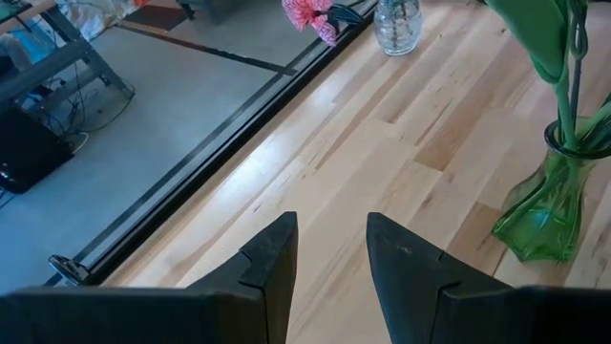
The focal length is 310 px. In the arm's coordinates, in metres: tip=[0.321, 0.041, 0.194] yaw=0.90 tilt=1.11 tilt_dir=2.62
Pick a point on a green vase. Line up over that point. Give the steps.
Green vase: at (539, 222)
Spot straight below the gripper: below the picture
Error right in the picture ≈ 0.136 m
Error up in the picture ≈ 0.078 m
Picture right, in the arm's axes = (cos(yaw), sin(yaw)) = (cos(0.90), sin(0.90)) = (0.622, 0.783)
Picture up, in the arm's axes = (-sin(yaw), cos(yaw)) = (-0.783, 0.622)
Move = error right × picture right + error up × picture up = 0.136 × (0.622, 0.783) + 0.078 × (-0.783, 0.622) = (0.024, 0.155) m
Target = tip + move = (0.321, 0.041) + (0.024, 0.155) = (0.345, 0.196) m
Length of the move = √(0.024² + 0.155²) = 0.157 m
Already lined up (within 0.02 m)? 0.157 ≥ 0.02, so no
